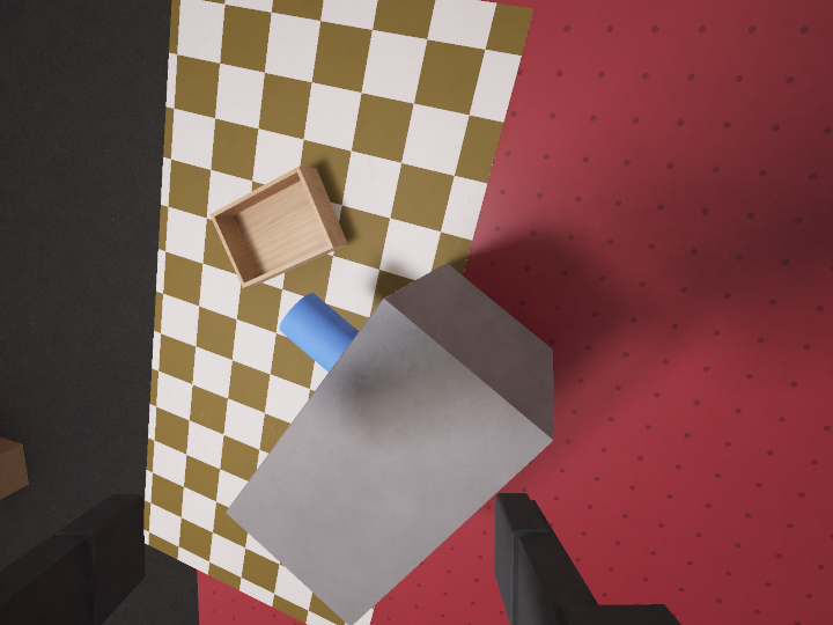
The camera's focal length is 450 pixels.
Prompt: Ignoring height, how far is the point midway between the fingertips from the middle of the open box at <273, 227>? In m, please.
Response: 0.13

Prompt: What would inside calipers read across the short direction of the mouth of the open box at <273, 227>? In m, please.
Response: 0.04

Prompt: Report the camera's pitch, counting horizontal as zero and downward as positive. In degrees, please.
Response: 69

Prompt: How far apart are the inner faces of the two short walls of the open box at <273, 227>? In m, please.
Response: 0.06

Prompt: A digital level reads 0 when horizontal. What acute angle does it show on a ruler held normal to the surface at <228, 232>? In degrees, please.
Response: 1

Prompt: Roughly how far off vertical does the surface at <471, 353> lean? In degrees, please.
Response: 0

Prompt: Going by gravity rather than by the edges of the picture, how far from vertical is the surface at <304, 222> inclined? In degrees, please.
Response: 90

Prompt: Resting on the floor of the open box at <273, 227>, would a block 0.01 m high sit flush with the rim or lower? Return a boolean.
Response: true

